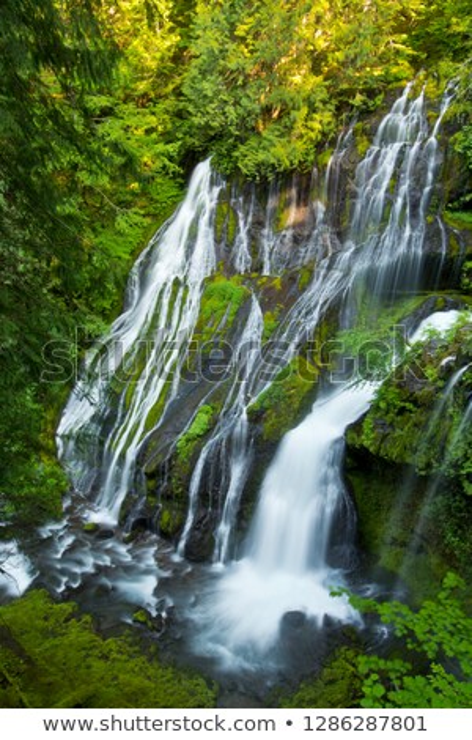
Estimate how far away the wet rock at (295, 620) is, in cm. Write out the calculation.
Endpoints: (281, 620), (306, 620)
Real span: about 30.4 cm
Apparent span = 306 - 281 = 25 px
Focal length: about 510 px
Depth = focal length * real span / apparent span = 510 * 30.4 / 25 = 620.2 cm
